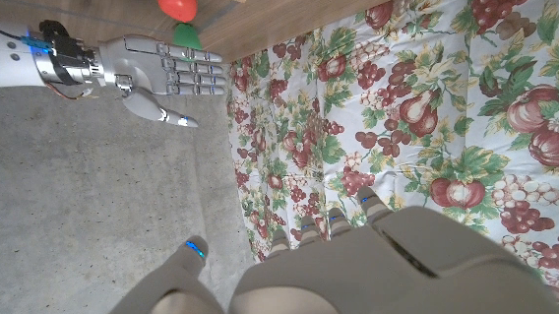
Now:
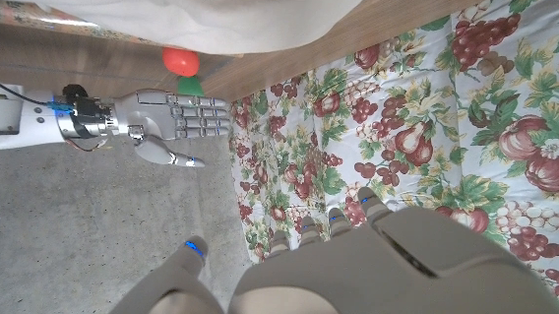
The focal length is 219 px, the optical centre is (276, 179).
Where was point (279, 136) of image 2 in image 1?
[279, 101]
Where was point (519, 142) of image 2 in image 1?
[527, 113]
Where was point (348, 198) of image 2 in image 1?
[347, 168]
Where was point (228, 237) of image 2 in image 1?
[224, 204]
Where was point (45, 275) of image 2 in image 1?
[40, 228]
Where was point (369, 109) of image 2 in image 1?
[376, 74]
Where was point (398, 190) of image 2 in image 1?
[397, 161]
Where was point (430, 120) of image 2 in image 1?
[438, 88]
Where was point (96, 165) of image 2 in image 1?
[88, 120]
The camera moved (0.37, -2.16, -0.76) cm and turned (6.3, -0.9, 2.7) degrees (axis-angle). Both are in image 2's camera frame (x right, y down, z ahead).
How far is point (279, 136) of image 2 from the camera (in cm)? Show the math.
Same point in image 1: (279, 101)
Lens distortion: small, but non-square pixels can throw off triangulation
Estimated depth ~ 81.8 cm
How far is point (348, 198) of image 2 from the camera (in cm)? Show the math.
Same point in image 1: (347, 168)
Lens distortion: small
Corrected for the turn = (347, 168) rotated by (-6.3, 0.9, -2.7) degrees = (351, 189)
Shift in y = 189 - 198 = -9 px, too small to triangulate
Estimated depth ~ 63.9 cm
